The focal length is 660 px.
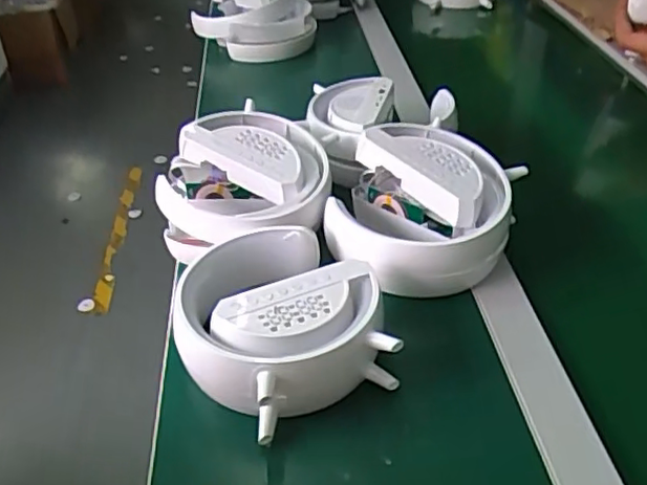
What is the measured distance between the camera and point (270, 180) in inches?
22.92

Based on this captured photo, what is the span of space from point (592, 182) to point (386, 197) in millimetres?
431

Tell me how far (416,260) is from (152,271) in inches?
58.56

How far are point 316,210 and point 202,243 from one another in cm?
10.0

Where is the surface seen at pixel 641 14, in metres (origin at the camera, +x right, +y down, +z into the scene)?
(0.388, -0.280, 0.824)

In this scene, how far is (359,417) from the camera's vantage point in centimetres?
45.1

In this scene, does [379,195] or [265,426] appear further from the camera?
[379,195]

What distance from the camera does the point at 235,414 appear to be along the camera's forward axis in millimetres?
456

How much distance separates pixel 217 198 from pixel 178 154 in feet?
0.18

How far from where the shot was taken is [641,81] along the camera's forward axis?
92.1 cm

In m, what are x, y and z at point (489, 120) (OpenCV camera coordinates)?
(0.342, -0.251, 1.381)

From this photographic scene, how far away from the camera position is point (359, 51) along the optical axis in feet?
3.24

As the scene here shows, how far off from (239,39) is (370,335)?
61.7cm

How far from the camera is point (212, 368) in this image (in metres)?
0.44

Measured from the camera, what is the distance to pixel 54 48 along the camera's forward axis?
90.07 inches

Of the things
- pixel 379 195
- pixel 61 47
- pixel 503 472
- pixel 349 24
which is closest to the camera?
pixel 503 472

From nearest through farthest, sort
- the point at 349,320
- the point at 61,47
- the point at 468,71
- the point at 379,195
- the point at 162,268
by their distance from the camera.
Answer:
the point at 349,320, the point at 379,195, the point at 468,71, the point at 162,268, the point at 61,47

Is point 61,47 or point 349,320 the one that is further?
point 61,47

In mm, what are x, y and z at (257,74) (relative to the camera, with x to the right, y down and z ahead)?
(-94, -240, 944)

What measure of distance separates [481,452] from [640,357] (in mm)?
279

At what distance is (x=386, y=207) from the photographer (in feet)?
1.95

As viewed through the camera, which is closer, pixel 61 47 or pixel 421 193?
pixel 421 193

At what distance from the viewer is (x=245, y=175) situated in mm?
593
